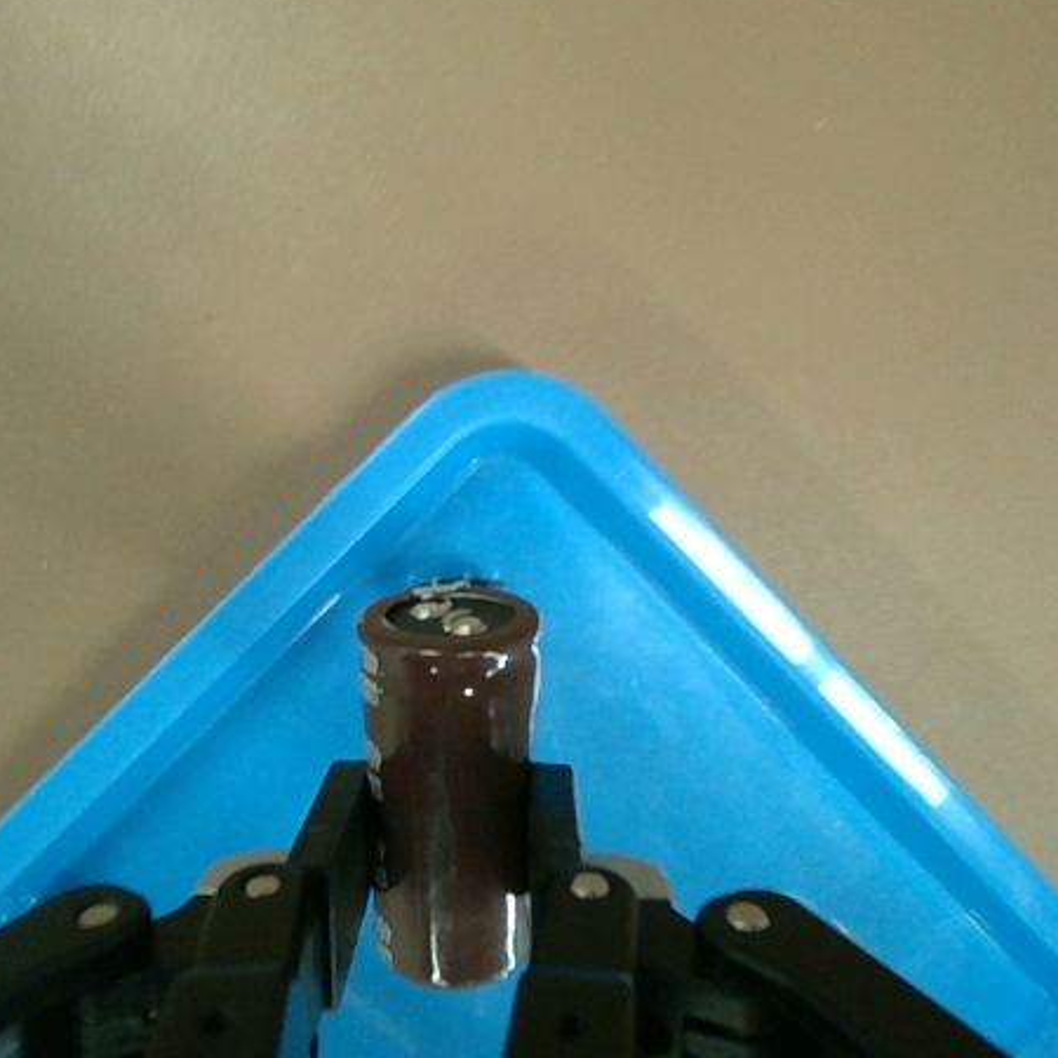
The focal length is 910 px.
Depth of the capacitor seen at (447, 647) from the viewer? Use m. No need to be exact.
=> 0.14 m
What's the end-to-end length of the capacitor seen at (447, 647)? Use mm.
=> 67 mm
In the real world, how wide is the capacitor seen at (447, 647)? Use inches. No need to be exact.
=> 1 in
